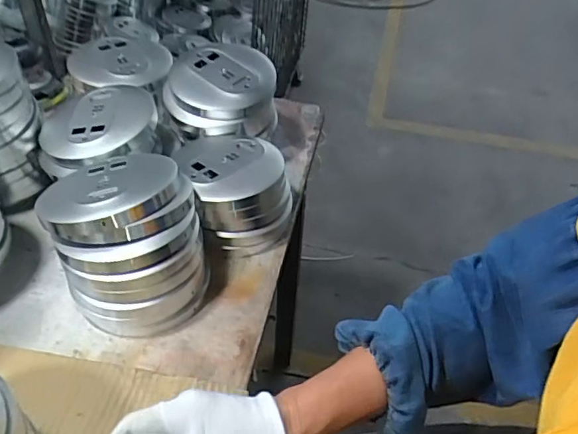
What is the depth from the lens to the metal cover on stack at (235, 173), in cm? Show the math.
Opposite edges: (181, 171), (284, 160)
True size across the view ≈ 12.1 cm
Apparent size = √((284 − 181)² + (171 − 160)²) = 104 px
Focal length ≈ 520 px
Depth = focal length × true size ÷ apparent size = 520 × 12.1 ÷ 104 = 60.5 cm
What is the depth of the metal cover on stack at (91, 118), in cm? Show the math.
Opposite edges: (39, 145), (155, 102)
True size across the view ≈ 14.6 cm
Apparent size = √((155 − 39)² + (145 − 102)²) = 124 px
Depth = focal length × true size ÷ apparent size = 520 × 14.6 ÷ 124 = 61.2 cm
